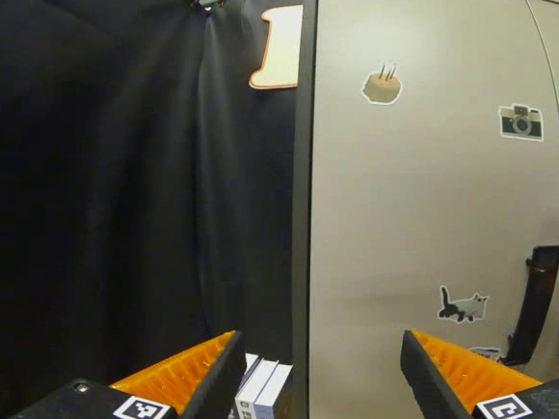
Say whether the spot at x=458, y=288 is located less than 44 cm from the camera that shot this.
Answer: yes
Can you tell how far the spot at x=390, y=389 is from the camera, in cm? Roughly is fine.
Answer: about 27 cm
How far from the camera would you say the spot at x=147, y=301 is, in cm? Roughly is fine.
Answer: about 64 cm
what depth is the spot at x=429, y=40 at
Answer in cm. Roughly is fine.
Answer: about 23 cm
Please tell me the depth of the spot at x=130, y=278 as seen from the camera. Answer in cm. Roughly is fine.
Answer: about 60 cm
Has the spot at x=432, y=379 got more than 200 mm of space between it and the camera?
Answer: no
